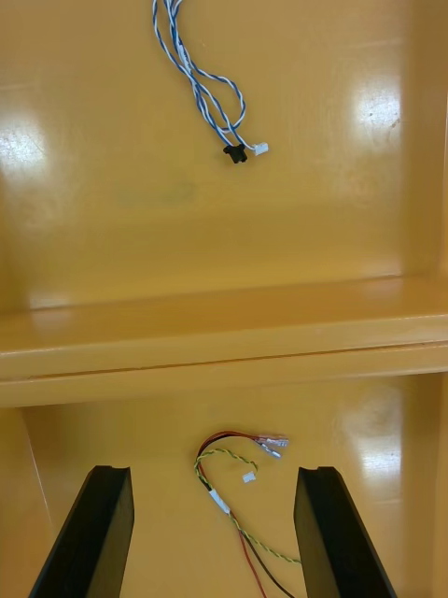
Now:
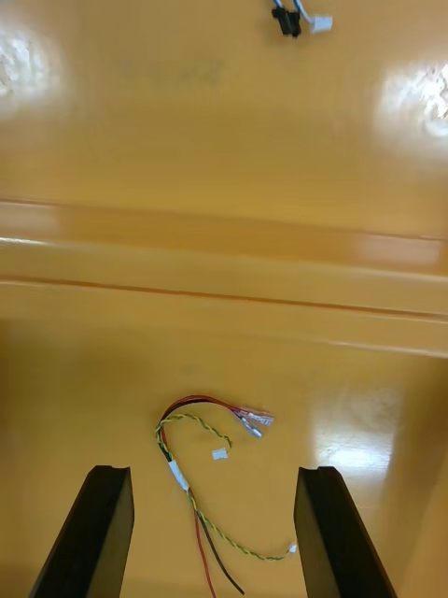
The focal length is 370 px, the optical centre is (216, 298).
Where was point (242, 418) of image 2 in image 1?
[262, 444]
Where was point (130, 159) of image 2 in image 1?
[140, 263]
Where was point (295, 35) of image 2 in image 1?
[243, 161]
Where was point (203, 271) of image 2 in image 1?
[207, 347]
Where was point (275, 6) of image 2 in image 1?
[226, 145]
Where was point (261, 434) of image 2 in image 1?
[280, 455]
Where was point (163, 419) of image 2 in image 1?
[199, 455]
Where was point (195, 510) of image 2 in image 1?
[239, 530]
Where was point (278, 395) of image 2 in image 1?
[288, 420]
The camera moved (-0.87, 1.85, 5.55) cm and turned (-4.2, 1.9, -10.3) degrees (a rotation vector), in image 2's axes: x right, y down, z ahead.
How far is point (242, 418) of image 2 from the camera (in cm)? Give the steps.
In image 1: (262, 444)
Lens distortion: small
With the camera's turn undone = (262, 444) rotated by (4.2, -1.9, 10.3) degrees = (225, 418)
Parallax in x = 225 - 242 = -17 px
Pixels from centre = 225 - 216 = 9 px
Depth = (focal length * move right - pixels from centre * move ahead) / parallax = (370 * (-0.87) - 9 * 5.55) / (-17) = (-321.9 - 49.95) / (-17) = -371.85 / (-17) = 21.9 cm
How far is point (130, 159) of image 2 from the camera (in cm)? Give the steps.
In image 1: (140, 263)
Lens distortion: small
With the camera's turn undone = (140, 263) rotated by (4.2, -1.9, 10.3) degrees = (136, 221)
Parallax in y = 221 - 159 = 62 px
Pixels from centre = 221 - 298 = -77 px
Depth = (focal length * move down - pixels from centre * move ahead) / parallax = (370 * 1.85 - (-77) * 5.55) / 62 = (684.5 - (-427.35)) / 62 = 1111.85 / 62 = 17.9 cm
